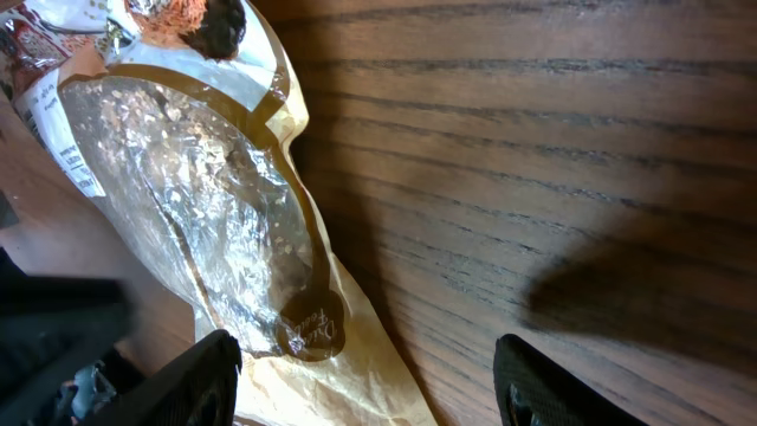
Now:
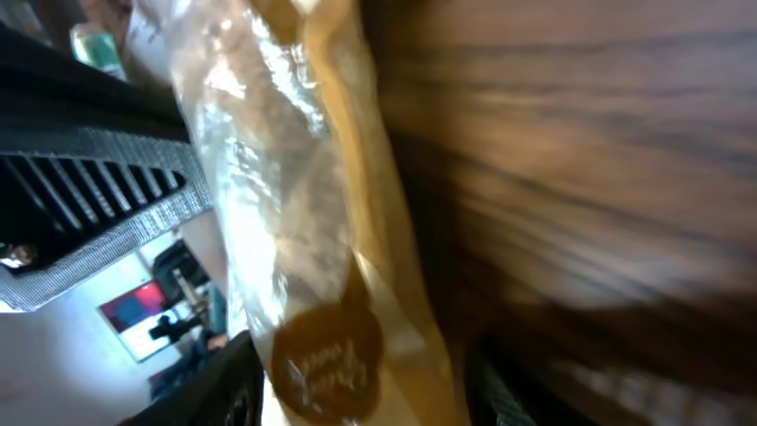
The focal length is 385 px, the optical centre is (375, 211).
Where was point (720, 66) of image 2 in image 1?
[470, 266]
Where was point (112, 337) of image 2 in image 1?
out of view
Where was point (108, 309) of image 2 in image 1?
out of view
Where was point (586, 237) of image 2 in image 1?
[429, 317]
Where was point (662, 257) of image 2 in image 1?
[459, 328]
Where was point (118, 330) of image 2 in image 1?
out of view
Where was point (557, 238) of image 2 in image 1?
[417, 316]
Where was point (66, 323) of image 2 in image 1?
out of view
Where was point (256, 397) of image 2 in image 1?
on the gripper
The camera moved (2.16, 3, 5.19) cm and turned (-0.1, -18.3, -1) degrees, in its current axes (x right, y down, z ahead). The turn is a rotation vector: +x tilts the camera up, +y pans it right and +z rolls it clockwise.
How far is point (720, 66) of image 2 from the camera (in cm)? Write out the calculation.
Same point in image 1: (470, 266)
Lens distortion: small
Corrected for the turn = (470, 266) rotated by (0.1, 18.3, 1) degrees = (616, 276)
Disparity in y = 276 − 66 = 210 px
Pixels from centre = 276 − 211 = 65 px
Depth = (focal length × move down − pixels from centre × move ahead) ÷ disparity = (385 × 3 − 65 × 5.19) ÷ 210 = (1155 − 337.35) ÷ 210 = 817.65 ÷ 210 = 3.9 cm
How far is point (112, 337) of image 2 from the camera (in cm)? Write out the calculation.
Same point in image 1: out of view, so can't triangulate
Estimated depth ≈ 310.4 cm
